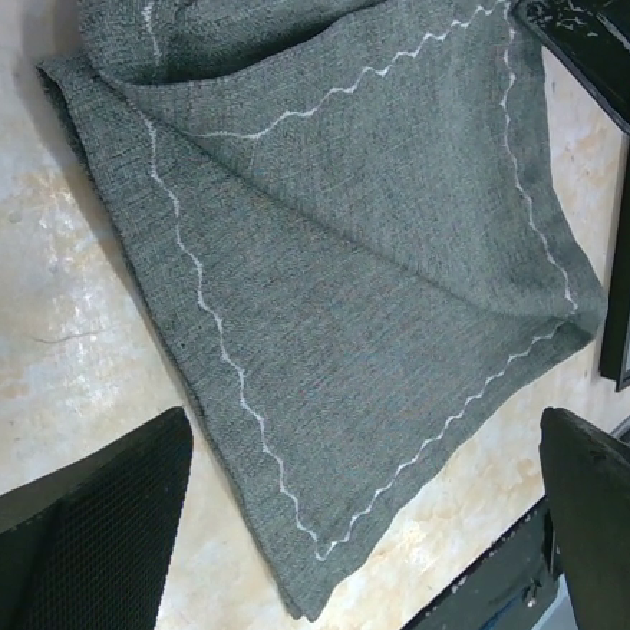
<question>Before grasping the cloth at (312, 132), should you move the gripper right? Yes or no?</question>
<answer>no</answer>
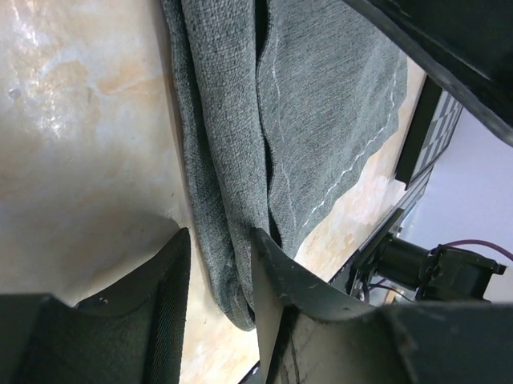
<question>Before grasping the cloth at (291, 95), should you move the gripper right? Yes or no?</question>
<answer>yes</answer>
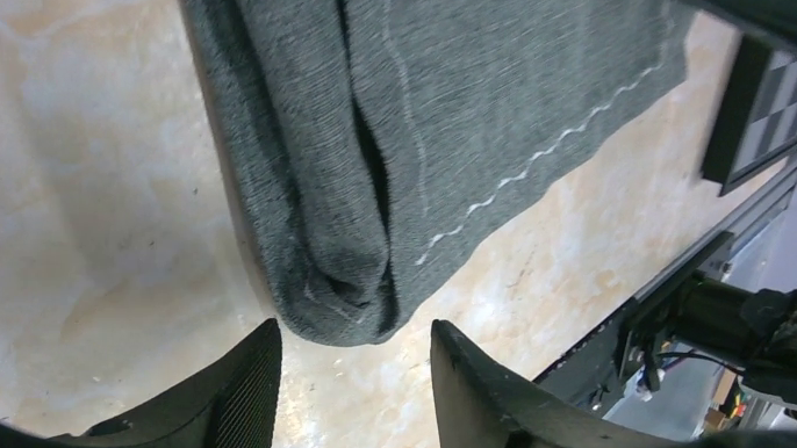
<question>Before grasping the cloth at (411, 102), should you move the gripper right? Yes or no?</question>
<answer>yes</answer>
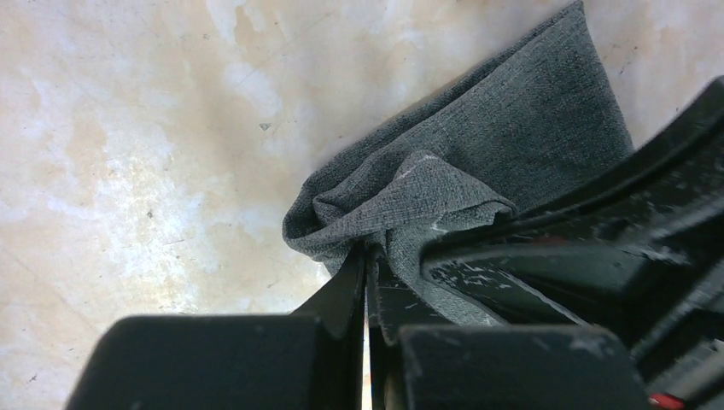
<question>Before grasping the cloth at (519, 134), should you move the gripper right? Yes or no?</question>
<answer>yes</answer>
